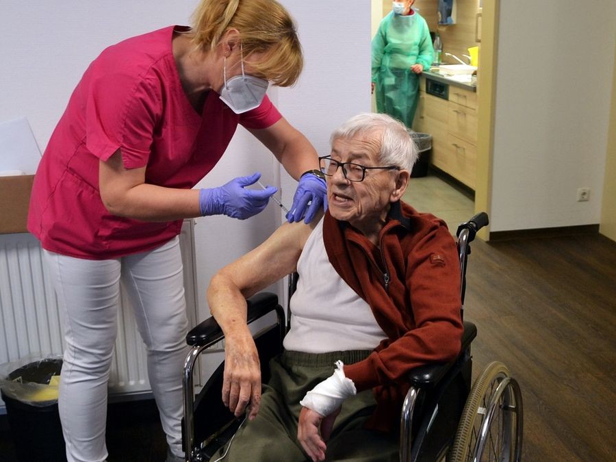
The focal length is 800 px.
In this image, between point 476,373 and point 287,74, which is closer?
point 287,74

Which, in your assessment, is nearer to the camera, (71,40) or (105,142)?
(105,142)

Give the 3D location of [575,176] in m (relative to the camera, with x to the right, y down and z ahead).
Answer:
(1.39, -0.28, 4.16)

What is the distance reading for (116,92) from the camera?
1.66 meters

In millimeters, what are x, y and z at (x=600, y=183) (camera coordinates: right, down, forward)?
(1527, -250, 4190)

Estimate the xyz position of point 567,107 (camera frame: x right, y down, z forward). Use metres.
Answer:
(1.30, -0.62, 4.04)

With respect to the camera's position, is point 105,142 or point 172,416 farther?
point 172,416

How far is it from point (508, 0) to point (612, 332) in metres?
1.67

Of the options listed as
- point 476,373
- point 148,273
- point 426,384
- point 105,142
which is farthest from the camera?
point 476,373

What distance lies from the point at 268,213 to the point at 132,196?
0.76 m

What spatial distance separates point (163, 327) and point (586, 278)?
7.54 ft

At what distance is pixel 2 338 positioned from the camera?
7.65 feet

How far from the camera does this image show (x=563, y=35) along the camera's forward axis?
154 inches

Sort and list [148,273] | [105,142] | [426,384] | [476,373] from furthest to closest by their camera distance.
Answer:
[476,373]
[148,273]
[105,142]
[426,384]

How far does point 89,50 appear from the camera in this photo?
229 cm

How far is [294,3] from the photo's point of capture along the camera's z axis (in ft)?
7.25

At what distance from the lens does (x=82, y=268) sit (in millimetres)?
1861

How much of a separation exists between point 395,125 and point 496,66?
2.40m

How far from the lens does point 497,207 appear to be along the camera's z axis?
413 centimetres

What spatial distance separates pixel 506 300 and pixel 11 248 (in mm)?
2073

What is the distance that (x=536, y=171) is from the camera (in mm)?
4106

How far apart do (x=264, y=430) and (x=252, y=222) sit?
947 mm

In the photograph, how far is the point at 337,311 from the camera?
5.51ft
